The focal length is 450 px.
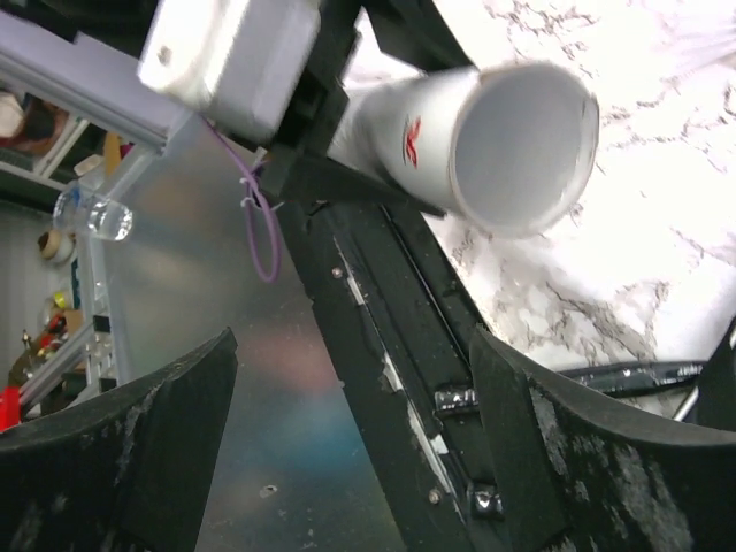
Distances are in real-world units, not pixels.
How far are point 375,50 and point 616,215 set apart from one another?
1.154 feet

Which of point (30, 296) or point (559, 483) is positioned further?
point (30, 296)

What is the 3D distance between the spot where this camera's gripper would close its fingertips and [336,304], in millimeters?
337

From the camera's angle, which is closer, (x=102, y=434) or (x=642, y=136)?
(x=102, y=434)

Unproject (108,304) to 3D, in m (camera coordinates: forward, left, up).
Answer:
(0.766, 0.449, -0.044)

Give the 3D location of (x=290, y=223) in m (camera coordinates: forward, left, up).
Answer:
(0.554, 0.099, 0.067)

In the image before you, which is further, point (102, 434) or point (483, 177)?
point (483, 177)

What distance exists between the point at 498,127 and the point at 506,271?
0.230 meters

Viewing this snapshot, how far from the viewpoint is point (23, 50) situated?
1.958 ft

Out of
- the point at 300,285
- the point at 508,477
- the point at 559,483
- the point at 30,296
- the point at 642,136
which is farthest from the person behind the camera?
the point at 30,296

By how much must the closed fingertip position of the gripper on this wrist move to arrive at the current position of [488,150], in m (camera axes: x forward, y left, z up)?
(0.033, -0.053, 0.071)

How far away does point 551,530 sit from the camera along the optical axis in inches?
3.18

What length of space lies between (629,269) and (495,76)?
238 mm

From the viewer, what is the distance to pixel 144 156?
793 mm

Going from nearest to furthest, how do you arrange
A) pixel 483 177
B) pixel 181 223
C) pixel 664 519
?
pixel 664 519 < pixel 483 177 < pixel 181 223

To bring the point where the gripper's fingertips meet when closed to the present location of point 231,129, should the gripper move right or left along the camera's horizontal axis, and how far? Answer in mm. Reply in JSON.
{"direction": "left", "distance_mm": 34}

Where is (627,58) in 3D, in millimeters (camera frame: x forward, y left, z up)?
(374, -215, 184)

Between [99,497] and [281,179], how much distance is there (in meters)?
0.129

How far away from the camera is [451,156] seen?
17.8 centimetres

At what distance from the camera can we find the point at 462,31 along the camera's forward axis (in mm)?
476

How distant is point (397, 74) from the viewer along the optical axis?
0.515 metres

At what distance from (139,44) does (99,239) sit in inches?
29.67

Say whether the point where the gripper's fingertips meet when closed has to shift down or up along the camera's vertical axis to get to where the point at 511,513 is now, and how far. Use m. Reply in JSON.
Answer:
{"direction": "down", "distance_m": 0.035}

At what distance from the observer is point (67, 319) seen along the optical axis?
1859mm

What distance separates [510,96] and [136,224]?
0.758m

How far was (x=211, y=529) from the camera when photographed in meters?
0.512

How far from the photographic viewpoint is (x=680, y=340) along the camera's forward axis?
0.310 m
